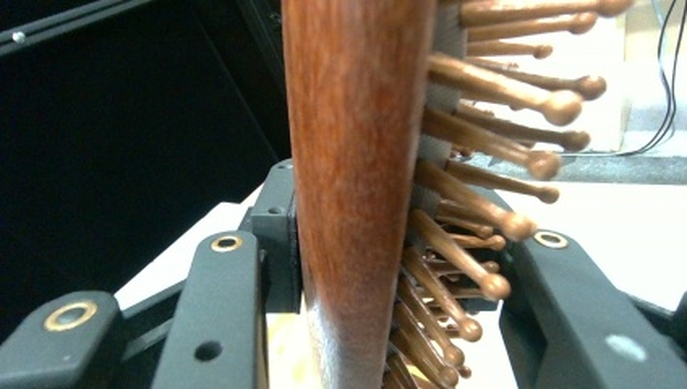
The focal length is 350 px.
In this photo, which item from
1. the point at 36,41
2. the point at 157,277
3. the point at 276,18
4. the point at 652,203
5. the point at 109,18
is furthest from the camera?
the point at 276,18

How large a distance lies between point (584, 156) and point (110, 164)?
63.21 inches

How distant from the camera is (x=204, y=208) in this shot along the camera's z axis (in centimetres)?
120.2

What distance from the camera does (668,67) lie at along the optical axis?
107.1cm

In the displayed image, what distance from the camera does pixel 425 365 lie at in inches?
3.21

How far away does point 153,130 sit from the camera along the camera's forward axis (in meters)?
1.045

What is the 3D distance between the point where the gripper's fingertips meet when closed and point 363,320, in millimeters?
45

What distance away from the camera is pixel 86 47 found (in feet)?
2.928

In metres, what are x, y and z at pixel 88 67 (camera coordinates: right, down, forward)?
(-0.657, -0.327, 0.902)

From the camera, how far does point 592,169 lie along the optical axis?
126.8 centimetres

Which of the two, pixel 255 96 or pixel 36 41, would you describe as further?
pixel 255 96

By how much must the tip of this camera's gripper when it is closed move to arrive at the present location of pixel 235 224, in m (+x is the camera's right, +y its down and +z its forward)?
(-0.146, 0.033, 0.340)

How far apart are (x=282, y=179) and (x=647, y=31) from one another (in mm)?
1397

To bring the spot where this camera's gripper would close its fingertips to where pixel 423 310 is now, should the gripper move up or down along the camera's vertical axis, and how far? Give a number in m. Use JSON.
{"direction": "down", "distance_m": 0.020}

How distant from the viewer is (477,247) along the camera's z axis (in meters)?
0.086

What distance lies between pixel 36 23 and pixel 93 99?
0.190 m

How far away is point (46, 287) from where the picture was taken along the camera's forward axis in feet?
3.028

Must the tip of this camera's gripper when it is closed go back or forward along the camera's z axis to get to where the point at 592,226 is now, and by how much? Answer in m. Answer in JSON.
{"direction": "forward", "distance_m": 0.150}

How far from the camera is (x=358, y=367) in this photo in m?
0.081

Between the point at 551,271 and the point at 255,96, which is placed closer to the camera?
the point at 551,271

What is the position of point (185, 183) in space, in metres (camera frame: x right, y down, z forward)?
(-0.511, -0.033, 1.140)

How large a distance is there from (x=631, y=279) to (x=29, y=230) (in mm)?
1172

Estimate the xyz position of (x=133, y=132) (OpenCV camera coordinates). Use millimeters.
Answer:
(-602, -178, 1008)

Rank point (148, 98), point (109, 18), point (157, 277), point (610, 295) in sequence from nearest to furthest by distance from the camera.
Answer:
point (610, 295), point (157, 277), point (109, 18), point (148, 98)

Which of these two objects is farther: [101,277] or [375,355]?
[101,277]

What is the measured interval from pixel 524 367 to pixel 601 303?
0.022m

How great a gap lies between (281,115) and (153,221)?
0.558m
